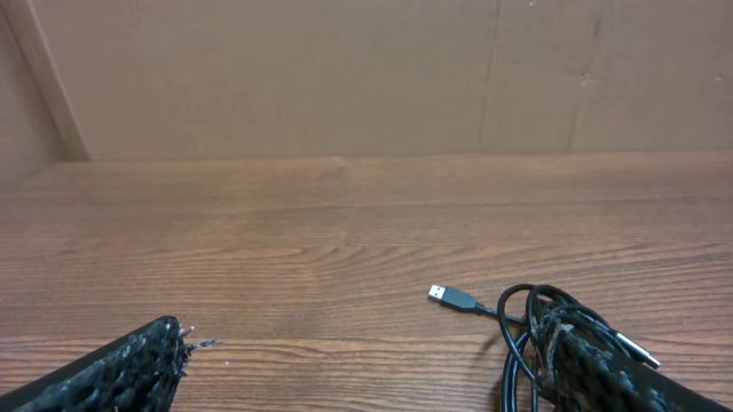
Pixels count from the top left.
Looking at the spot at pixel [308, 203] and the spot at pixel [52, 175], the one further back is the spot at pixel [52, 175].
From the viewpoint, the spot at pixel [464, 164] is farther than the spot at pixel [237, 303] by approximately 0.240 m.
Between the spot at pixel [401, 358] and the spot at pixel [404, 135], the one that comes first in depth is the spot at pixel [401, 358].
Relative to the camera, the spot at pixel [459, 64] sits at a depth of 0.552 m.
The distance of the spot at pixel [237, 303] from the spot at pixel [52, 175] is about 0.493 m.
